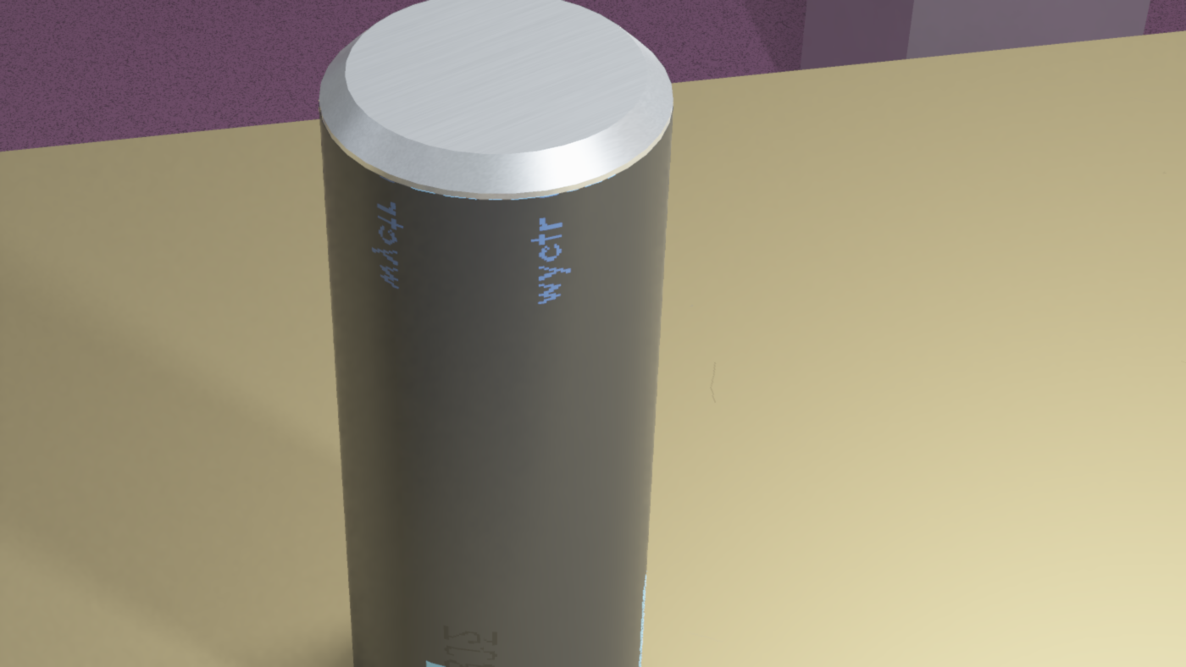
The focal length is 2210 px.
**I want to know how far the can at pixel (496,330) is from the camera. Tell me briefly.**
About 32.6 centimeters from the camera.

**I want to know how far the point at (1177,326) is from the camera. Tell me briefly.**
About 50.1 centimeters from the camera.

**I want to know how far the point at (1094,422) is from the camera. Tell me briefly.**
About 47.4 centimeters from the camera.

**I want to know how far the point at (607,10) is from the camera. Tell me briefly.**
About 227.9 centimeters from the camera.

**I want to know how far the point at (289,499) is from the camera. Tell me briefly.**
About 44.9 centimeters from the camera.

